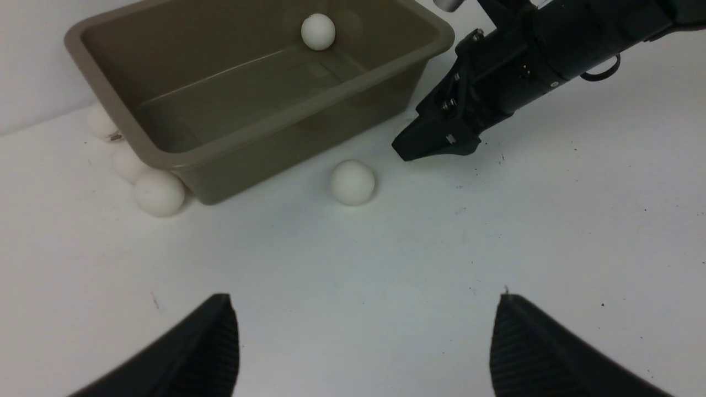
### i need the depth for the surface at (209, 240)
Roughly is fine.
The surface at (209, 240) sits about 42 cm away.

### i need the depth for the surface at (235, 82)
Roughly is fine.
The surface at (235, 82) sits about 55 cm away.

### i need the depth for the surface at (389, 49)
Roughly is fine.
The surface at (389, 49) sits about 54 cm away.

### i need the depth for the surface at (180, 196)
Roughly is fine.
The surface at (180, 196) sits about 42 cm away.

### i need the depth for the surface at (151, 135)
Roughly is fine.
The surface at (151, 135) sits about 49 cm away.

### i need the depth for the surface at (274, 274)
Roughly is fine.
The surface at (274, 274) sits about 40 cm away.

